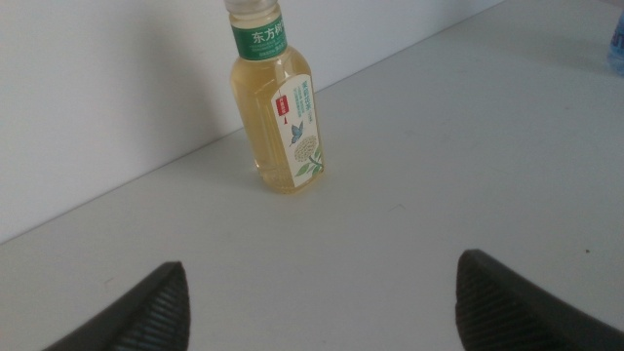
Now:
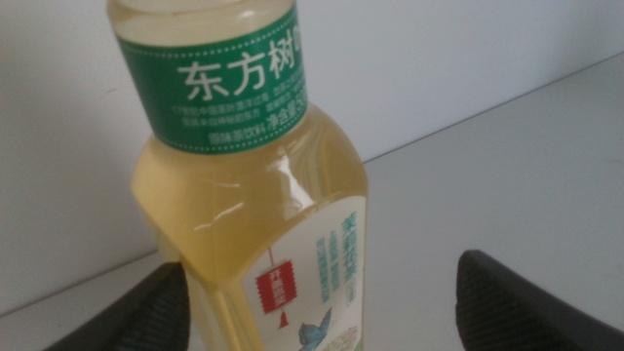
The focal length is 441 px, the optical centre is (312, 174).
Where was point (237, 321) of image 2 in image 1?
[270, 119]
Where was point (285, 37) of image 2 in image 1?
[278, 23]
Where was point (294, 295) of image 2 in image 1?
[288, 110]
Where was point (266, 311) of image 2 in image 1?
[279, 115]
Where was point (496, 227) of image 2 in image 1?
[392, 109]
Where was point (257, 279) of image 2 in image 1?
[275, 100]
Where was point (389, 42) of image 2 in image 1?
[331, 17]
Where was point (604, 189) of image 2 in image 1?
[451, 87]
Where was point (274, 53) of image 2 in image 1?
[276, 27]
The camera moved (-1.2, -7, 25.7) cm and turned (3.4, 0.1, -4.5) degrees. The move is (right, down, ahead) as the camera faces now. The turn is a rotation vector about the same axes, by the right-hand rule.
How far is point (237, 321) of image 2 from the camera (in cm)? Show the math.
Match in image 1: (270, 119)
Lens distortion: small
With the camera's turn undone = (270, 119) rotated by (-3.4, -0.1, 4.5) degrees = (273, 142)
Disparity in y = 142 − 321 = -179 px
Pixels from centre = 142 − 174 = -32 px
Depth = (focal length × move down − pixels from centre × move ahead) ÷ disparity = (441 × (-7) − (-32) × 25.7) ÷ (-179) = (-3087 − (-822.4)) ÷ (-179) = -2264.6 ÷ (-179) = 12.7 cm
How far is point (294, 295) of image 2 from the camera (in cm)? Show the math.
Match in image 1: (288, 110)
Lens distortion: small
With the camera's turn undone = (288, 110) rotated by (-3.4, -0.1, 4.5) degrees = (291, 135)
Disparity in y = 135 − 295 = -160 px
Pixels from centre = 135 − 174 = -39 px
Depth = (focal length × move down − pixels from centre × move ahead) ÷ disparity = (441 × (-7) − (-39) × 25.7) ÷ (-160) = (-3087 − (-1002.3)) ÷ (-160) = -2084.7 ÷ (-160) = 13.0 cm
